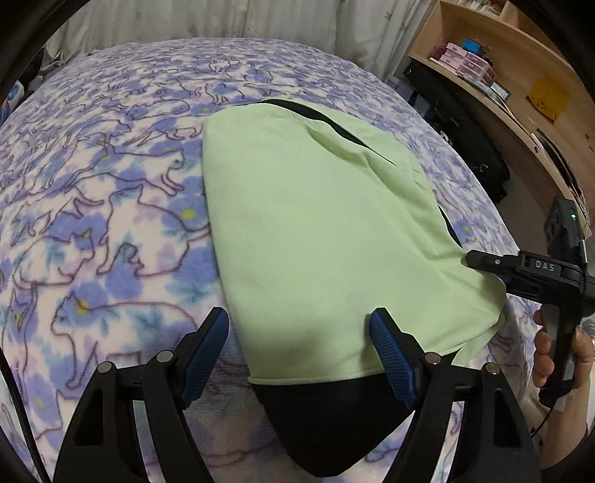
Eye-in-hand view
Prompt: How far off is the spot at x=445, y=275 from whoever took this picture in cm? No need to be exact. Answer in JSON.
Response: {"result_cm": 16}

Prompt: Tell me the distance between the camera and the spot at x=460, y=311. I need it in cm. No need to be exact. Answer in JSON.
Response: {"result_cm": 14}

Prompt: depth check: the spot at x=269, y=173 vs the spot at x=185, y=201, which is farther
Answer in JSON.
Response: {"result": "spot at x=185, y=201"}

